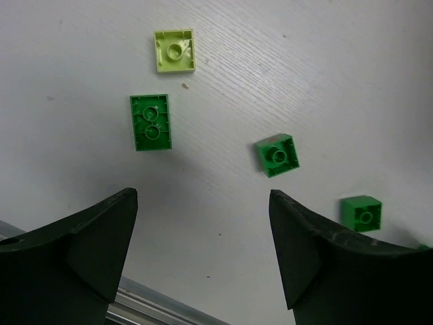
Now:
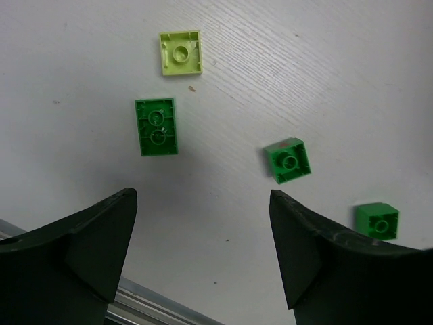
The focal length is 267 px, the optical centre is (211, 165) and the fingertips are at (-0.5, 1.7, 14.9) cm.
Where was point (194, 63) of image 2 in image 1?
[188, 60]
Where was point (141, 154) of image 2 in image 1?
[135, 149]
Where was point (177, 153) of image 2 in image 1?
[171, 148]
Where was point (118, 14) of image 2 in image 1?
[113, 13]
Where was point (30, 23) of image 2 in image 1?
[26, 20]
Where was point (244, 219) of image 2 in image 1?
[236, 213]
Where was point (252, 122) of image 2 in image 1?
[243, 119]
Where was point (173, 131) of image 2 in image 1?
[167, 126]
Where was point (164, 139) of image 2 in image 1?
[158, 134]
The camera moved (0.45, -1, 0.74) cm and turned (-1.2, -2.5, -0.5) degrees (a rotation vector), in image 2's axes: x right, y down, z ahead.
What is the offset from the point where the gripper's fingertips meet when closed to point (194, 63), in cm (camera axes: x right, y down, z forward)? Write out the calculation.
In image 1: (188, 60)
Lens distortion: small
Without the rotation = (188, 60) rotated by (1.2, 2.5, 0.5) degrees = (201, 54)
Parallax in y = 54 − 63 = -9 px, too small to triangulate
Estimated depth ≈ 21.8 cm
Right of the camera = (x − centre x) × depth ÷ focal length = (194 − 211) × 21.8 ÷ 267 = -1.4 cm
Down from the camera = (y − centre y) × depth ÷ focal length = (63 − 165) × 21.8 ÷ 267 = -8.3 cm
From the fingertips = (right, down, depth) − fingertips = (-1.4, -8.3, 21.8) − (-0.5, 1.7, 14.9) = (-0.9, -10.0, 6.9) cm
Would closing now pinch that exact spot? no
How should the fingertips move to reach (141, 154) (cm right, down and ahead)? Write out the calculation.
In image 1: (135, 149)
Lens distortion: small
Without the rotation = (135, 149) rotated by (1.2, 2.5, 0.5) degrees = (148, 143)
Parallax in y = 143 − 154 = -11 px
Pixels from centre = 143 − 165 = -22 px
Depth = (focal length × move down − pixels from centre × move ahead) ÷ parallax = (267 × (-1) − (-22) × 0.74) ÷ (-11) = (-267 − (-16.28)) ÷ (-11) = -250.72 ÷ (-11) = 22.8 cm
Right of the camera = (x − centre x) × depth ÷ focal length = (141 − 211) × 22.8 ÷ 267 = -6.0 cm
Down from the camera = (y − centre y) × depth ÷ focal length = (154 − 165) × 22.8 ÷ 267 = -0.9 cm
From the fingertips = (right, down, depth) − fingertips = (-6.0, -0.9, 22.8) − (-0.5, 1.7, 14.9) = (-5.5, -2.6, 7.9) cm
Would closing now pinch that exact spot? no
